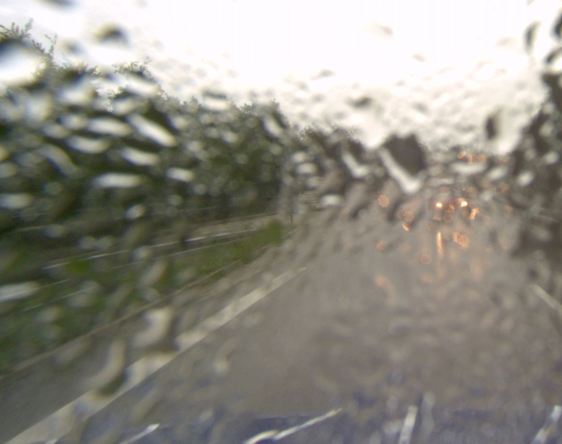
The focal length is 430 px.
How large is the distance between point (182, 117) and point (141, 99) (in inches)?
284

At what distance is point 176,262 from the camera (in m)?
8.62

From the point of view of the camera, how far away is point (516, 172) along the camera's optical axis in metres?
38.4

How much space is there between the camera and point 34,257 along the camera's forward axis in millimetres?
15297

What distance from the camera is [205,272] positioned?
944cm

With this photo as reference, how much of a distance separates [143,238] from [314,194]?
17462 millimetres

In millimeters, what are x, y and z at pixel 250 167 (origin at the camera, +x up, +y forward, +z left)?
(5183, 42781, 2272)

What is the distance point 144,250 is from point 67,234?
2.26 m

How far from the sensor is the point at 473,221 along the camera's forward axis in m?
18.3

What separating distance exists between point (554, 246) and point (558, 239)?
1168 millimetres

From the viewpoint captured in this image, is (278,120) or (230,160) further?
(278,120)

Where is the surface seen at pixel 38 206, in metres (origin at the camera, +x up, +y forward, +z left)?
(0.78, 21.27, 9.14)

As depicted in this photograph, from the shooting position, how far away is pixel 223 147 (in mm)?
38993

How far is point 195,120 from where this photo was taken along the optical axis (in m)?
48.3

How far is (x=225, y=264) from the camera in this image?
9743mm

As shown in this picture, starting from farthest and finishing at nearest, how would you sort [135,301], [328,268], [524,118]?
1. [524,118]
2. [328,268]
3. [135,301]

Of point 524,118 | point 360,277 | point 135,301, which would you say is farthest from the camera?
point 524,118

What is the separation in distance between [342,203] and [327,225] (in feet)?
55.0

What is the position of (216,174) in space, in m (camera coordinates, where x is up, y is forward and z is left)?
(3.28, 31.79, 3.84)

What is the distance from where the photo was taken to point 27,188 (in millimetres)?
20529

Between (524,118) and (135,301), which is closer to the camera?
(135,301)

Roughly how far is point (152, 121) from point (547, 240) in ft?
114

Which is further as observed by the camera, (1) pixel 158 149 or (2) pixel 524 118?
(2) pixel 524 118
